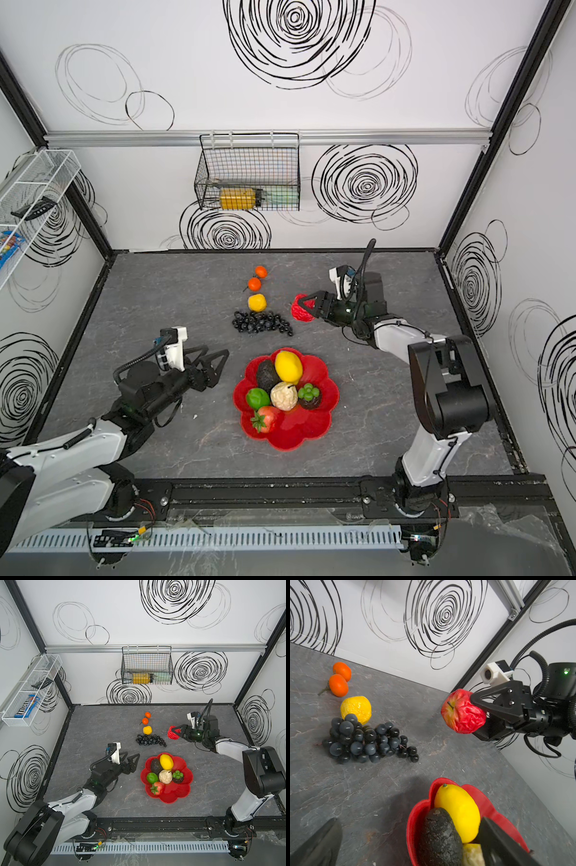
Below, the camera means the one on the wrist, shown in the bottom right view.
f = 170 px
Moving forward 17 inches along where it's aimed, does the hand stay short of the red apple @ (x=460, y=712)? no
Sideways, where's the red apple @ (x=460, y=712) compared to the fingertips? right by 8.2 centimeters
